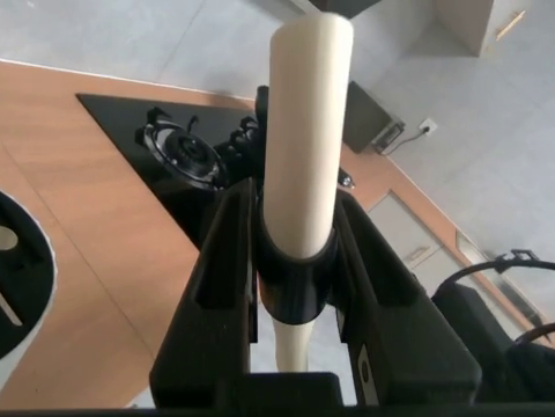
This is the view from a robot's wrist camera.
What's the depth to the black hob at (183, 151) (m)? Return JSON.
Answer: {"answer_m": 0.760}
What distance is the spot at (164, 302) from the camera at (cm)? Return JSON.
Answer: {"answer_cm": 49.2}
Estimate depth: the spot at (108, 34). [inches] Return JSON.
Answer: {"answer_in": 29.9}
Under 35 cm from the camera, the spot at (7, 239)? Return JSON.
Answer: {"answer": true}
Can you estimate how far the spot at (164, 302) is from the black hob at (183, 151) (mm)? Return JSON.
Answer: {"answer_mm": 365}
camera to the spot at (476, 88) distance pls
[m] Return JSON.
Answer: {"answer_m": 1.740}
